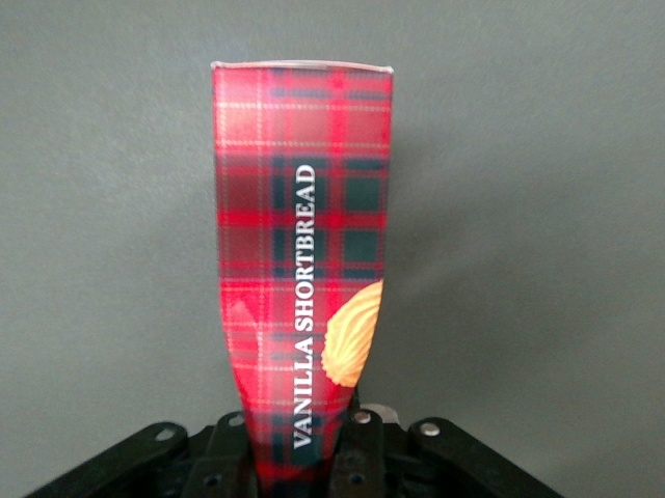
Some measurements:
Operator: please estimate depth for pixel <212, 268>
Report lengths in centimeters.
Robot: 20.5 centimeters
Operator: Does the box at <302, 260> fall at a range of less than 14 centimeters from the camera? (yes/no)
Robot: yes
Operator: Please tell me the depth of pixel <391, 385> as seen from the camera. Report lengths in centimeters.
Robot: 22.3 centimeters
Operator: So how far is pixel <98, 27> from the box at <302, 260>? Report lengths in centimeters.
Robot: 16.9 centimeters
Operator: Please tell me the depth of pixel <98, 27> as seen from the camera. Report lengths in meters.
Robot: 0.182 meters
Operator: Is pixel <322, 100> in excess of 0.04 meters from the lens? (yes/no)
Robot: yes
